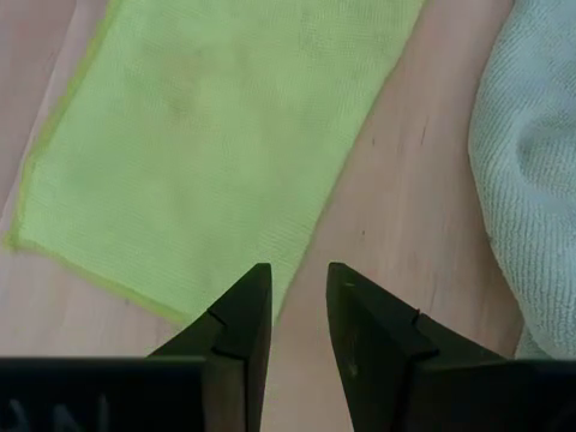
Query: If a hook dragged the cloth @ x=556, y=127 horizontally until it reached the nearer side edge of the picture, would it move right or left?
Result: right
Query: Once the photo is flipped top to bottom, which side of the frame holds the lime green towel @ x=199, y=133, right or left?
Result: left
